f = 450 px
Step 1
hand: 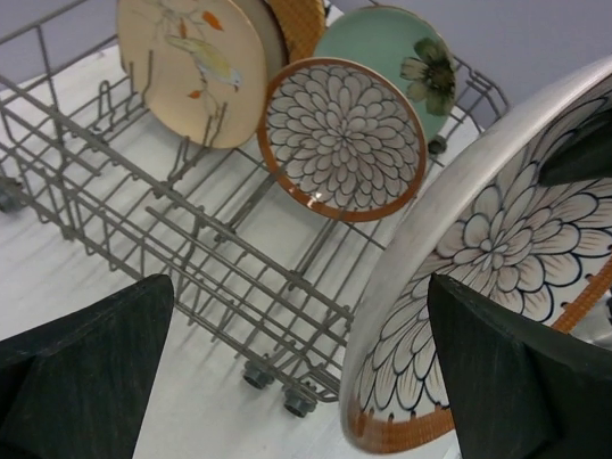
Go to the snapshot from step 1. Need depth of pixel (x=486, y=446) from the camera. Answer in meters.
0.098
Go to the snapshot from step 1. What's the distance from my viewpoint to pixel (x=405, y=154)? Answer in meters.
0.468
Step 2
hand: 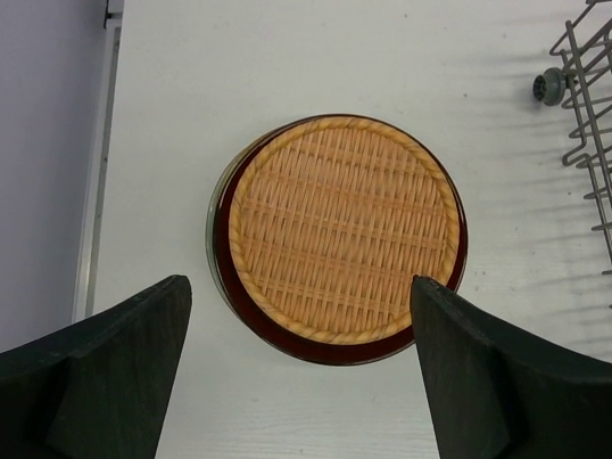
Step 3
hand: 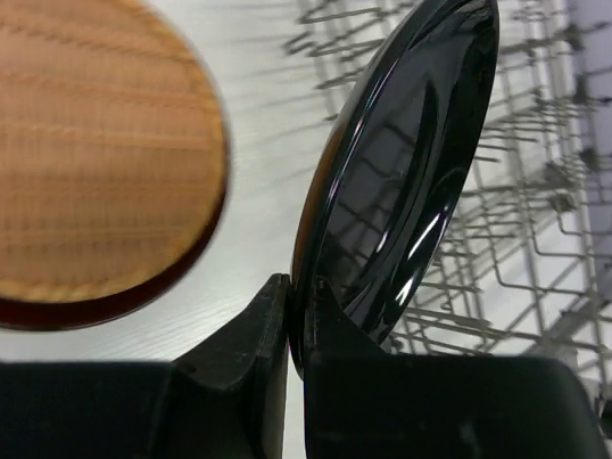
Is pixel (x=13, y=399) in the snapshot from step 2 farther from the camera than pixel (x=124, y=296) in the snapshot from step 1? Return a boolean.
False
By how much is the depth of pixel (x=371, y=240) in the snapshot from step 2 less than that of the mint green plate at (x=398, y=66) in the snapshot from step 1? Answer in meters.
0.227
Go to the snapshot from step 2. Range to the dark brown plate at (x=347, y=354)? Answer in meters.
0.331
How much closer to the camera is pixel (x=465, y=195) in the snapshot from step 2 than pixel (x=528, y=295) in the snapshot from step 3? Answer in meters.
0.245
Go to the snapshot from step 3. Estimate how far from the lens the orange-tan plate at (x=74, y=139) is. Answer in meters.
0.243
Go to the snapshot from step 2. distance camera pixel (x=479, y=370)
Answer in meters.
0.086
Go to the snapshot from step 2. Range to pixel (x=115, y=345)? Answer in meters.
0.096
